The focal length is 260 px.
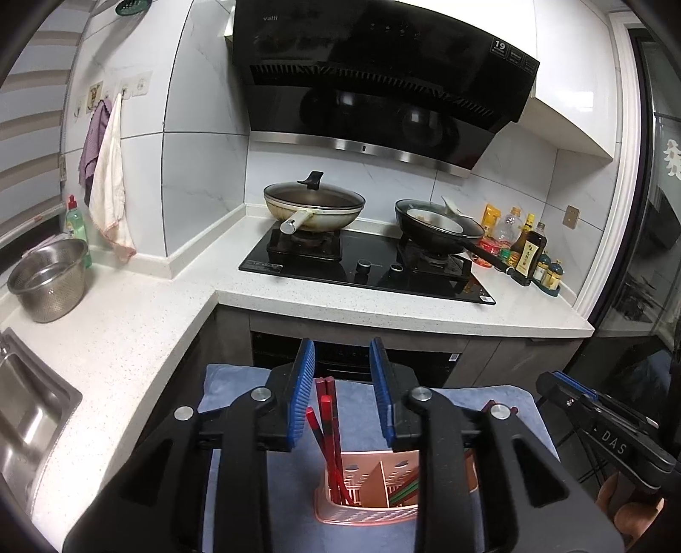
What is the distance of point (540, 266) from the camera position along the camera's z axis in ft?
3.026

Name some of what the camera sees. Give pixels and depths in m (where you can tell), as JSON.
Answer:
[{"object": "blue cloth", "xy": [238, 383], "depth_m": 0.415}, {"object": "white counter", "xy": [128, 340], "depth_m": 0.359}, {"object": "steel sink", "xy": [26, 416]}, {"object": "black hob", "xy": [365, 267], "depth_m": 0.703}, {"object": "pink slotted utensil holder", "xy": [375, 488], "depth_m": 0.230}, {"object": "steel pot", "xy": [49, 277]}]

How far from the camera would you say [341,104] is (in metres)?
0.744

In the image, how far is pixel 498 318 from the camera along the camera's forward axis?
0.636 meters

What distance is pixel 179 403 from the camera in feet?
1.315

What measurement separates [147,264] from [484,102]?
103.6 centimetres

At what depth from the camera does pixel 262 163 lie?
0.976 meters

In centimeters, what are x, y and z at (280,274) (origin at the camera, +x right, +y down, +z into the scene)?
(-15.7, -0.6, 66.5)

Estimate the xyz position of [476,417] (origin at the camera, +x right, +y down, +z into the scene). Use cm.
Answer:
(4.6, 4.8, 7.1)

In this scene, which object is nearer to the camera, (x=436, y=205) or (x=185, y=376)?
(x=185, y=376)

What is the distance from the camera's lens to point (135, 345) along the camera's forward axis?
354 mm

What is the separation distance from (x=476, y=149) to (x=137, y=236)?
112.9cm

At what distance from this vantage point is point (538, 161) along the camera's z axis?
914mm

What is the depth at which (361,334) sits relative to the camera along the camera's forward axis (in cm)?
63.2

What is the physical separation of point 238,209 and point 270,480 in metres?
0.936

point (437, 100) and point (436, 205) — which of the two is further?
point (436, 205)

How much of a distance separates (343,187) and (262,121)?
0.420 meters

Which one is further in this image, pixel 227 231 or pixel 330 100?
pixel 227 231
